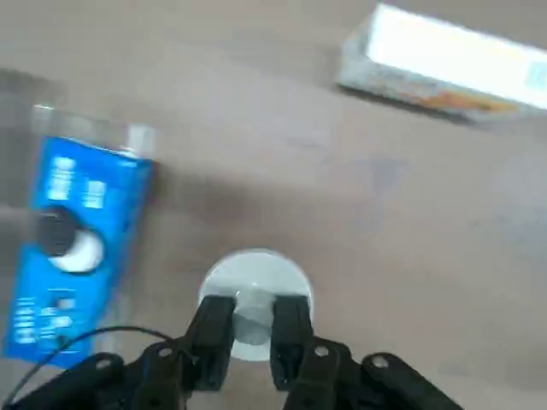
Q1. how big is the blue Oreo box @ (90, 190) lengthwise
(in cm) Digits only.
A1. 16.0

